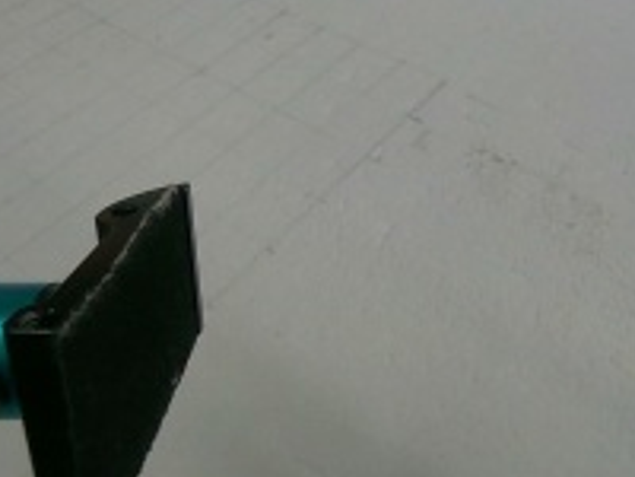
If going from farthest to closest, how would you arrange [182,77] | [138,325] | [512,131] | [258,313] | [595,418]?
[182,77]
[512,131]
[258,313]
[595,418]
[138,325]

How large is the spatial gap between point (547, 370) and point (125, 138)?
0.506 ft

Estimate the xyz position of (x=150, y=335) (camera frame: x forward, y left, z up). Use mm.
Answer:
(89, 21, -12)

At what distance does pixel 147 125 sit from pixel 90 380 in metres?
0.178

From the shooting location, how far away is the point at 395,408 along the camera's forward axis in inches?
6.55

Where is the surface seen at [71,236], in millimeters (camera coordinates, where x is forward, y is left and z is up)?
(209, 72, 1)

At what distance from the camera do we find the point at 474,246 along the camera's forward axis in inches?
7.70

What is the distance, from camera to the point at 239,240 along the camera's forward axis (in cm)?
20.4

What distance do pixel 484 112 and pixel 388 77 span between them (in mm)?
38

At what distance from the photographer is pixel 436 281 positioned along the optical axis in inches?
7.44

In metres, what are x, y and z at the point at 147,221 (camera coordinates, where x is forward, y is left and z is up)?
(0.090, 0.022, 0.002)

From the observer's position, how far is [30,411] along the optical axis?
6.9 cm

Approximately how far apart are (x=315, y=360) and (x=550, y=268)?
0.070m

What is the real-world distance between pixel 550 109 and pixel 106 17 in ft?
0.598

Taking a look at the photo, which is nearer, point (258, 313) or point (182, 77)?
point (258, 313)

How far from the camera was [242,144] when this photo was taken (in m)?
0.230

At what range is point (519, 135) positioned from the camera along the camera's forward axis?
0.223 m

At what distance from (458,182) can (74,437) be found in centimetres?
16.2

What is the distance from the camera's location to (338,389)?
171 mm

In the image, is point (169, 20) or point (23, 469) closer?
point (23, 469)

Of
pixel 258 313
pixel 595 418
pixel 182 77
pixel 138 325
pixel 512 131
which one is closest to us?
pixel 138 325

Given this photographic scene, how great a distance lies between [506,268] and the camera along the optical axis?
0.190 metres
